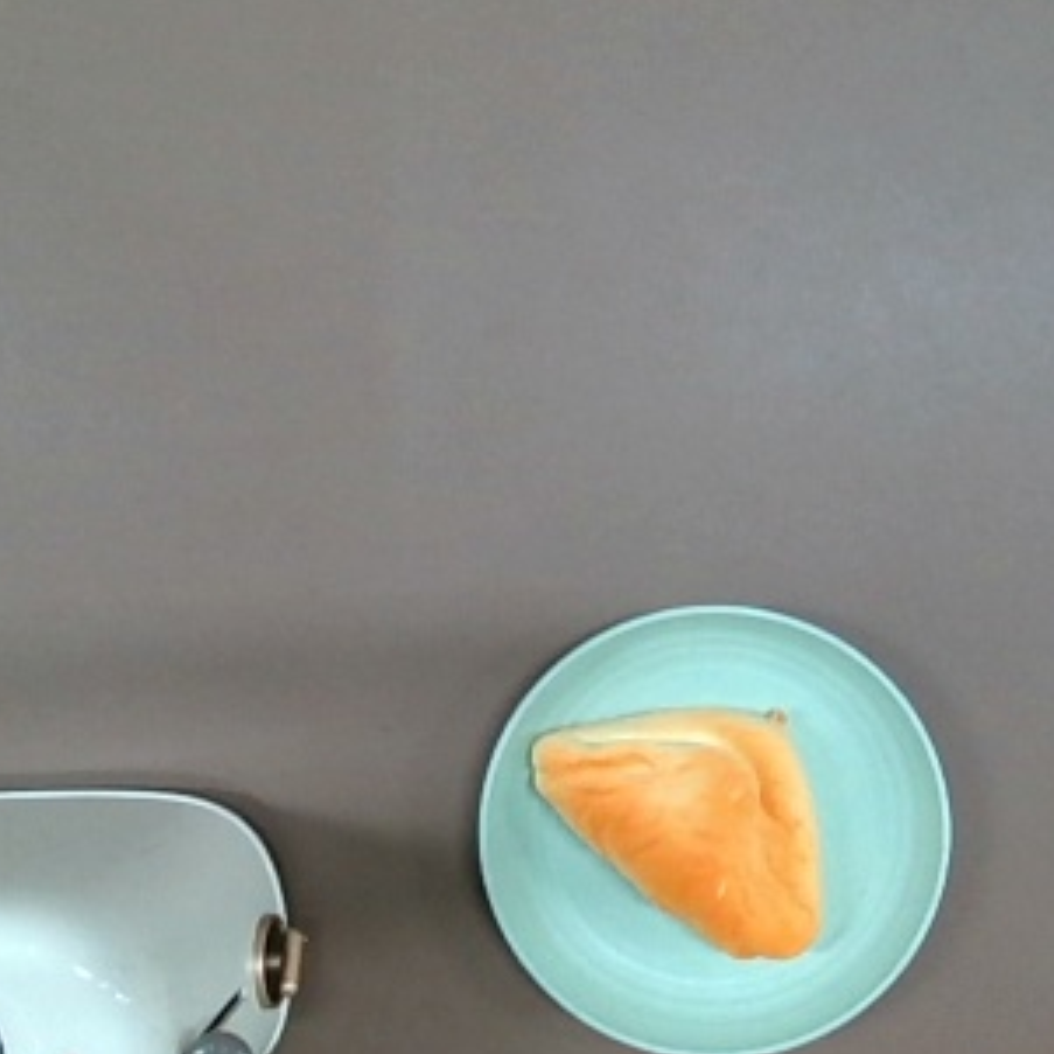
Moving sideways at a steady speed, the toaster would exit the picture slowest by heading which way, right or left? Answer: right
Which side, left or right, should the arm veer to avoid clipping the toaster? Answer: right
